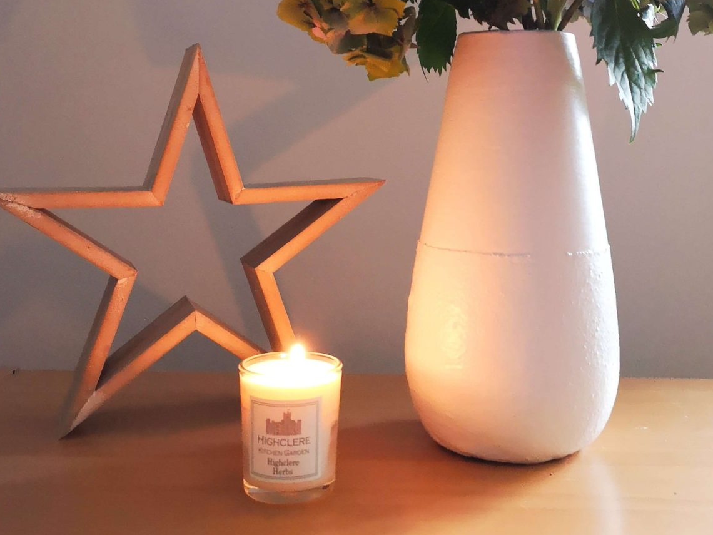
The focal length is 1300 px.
**Question:** Is point 647,334 located more distant from the camera compared to the green leaf at 625,48?
**Answer:** Yes

**Question:** What's the distance between the green leaf at 625,48 and the glass candle jar at 289,423? In centimeters, please.
**Answer:** About 28.3 cm

**Question:** Let me know the depth of the wooden star ornament at 151,192. In centimeters, please.
**Answer:** About 80.5 cm

